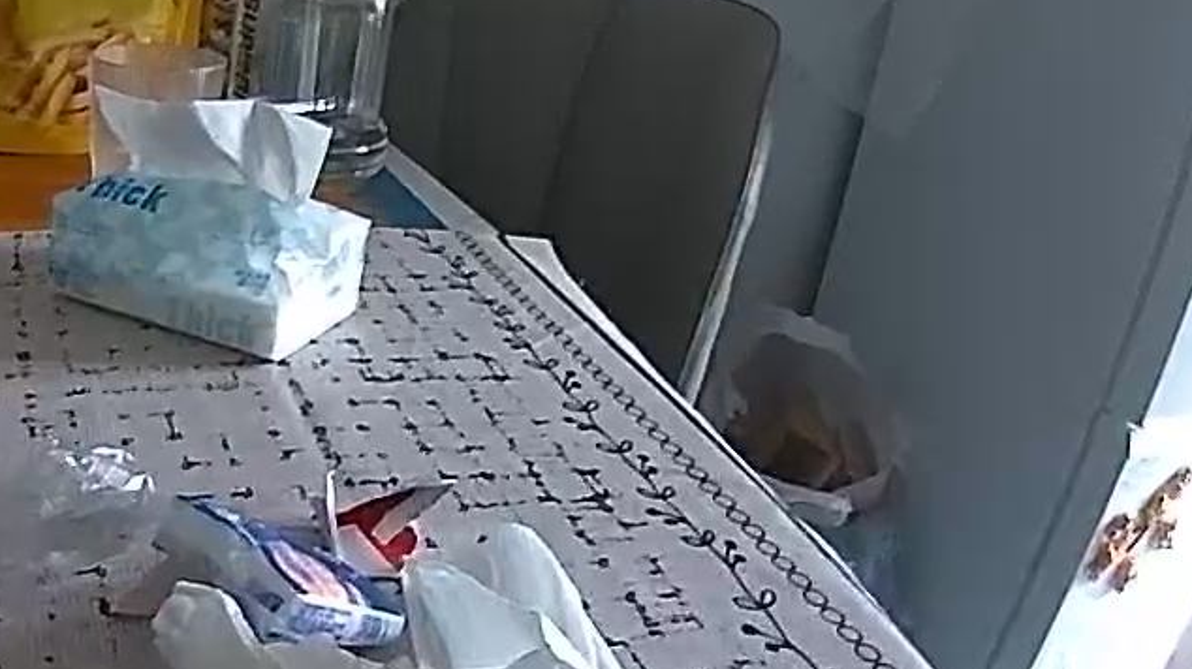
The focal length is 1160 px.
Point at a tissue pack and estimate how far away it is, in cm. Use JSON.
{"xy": [219, 262], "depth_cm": 52.1}
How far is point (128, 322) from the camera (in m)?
0.55
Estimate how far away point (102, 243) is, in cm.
53.0
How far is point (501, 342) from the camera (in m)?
0.60
